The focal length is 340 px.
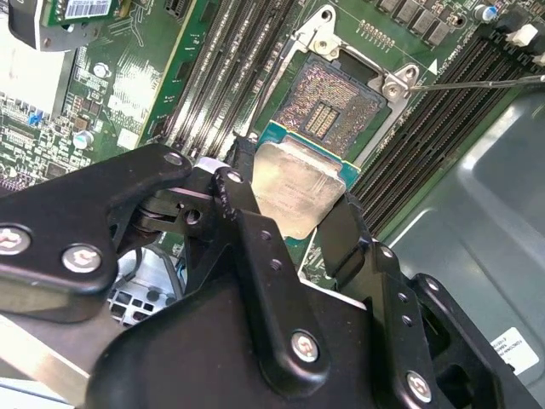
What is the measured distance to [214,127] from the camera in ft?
0.653

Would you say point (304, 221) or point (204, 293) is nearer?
point (204, 293)

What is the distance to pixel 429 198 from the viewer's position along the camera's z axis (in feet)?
0.733

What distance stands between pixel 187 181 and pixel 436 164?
16.7 cm

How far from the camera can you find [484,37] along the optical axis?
16.7 centimetres

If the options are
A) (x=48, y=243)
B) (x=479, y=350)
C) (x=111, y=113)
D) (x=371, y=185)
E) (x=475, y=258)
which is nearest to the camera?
(x=48, y=243)

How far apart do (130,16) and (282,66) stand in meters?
0.081

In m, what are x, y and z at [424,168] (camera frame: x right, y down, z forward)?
(0.098, -0.022, 0.214)

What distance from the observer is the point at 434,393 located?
2.66 inches

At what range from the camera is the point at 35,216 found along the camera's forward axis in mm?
63

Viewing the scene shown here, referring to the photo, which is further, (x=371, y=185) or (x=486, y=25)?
(x=371, y=185)

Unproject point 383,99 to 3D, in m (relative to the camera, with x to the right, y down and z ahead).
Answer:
(0.063, -0.058, 0.188)

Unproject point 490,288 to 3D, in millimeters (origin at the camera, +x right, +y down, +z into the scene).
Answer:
(105, 41, 160)

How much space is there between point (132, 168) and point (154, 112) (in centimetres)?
8.6

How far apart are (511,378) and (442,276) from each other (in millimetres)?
108

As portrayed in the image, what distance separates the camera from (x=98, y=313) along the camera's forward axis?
0.061 metres

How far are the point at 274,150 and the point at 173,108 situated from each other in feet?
0.275

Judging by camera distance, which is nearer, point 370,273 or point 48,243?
point 48,243

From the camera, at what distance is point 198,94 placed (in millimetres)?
188

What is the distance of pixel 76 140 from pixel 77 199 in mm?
149

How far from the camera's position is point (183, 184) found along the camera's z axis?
10.4 cm

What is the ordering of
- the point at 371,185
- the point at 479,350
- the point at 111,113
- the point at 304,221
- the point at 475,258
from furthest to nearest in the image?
the point at 371,185 → the point at 111,113 → the point at 475,258 → the point at 304,221 → the point at 479,350

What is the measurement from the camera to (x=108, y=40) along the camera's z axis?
0.579ft
